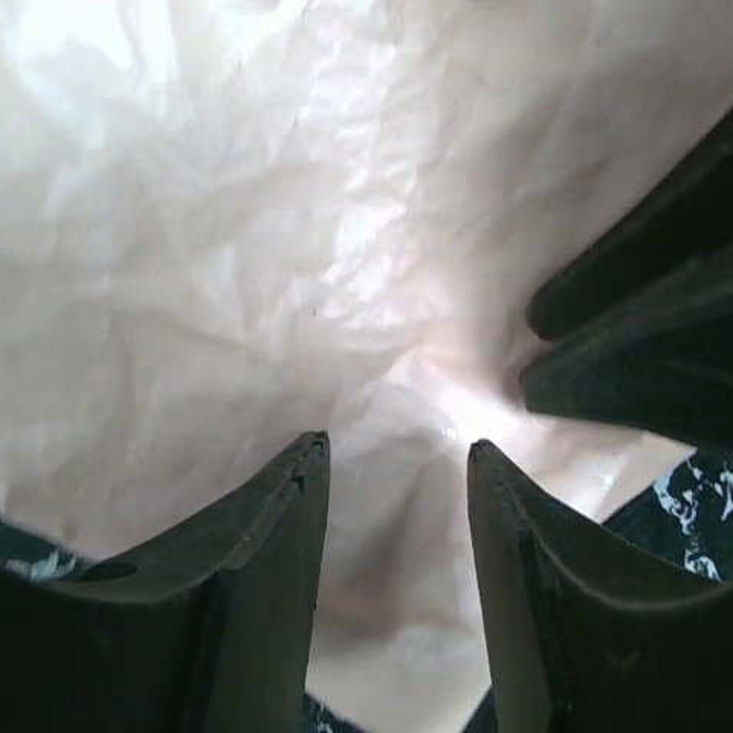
To bring the tool in line with the paper @ (171, 229), nudge it left.
Seen from the camera, the paper @ (171, 229) lies at a depth of 127 mm.
